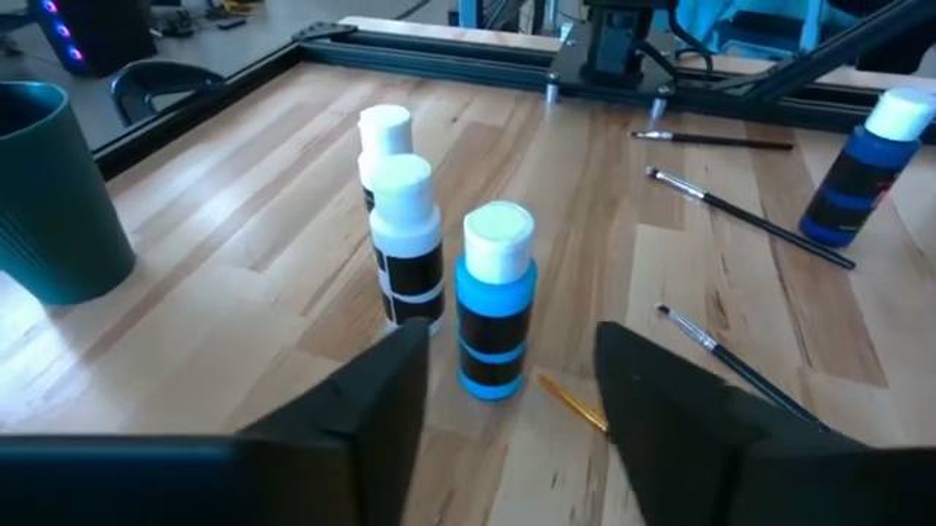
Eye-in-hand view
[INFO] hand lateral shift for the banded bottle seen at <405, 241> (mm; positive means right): -40
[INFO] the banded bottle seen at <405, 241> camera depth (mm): 214
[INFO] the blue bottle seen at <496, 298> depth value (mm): 186
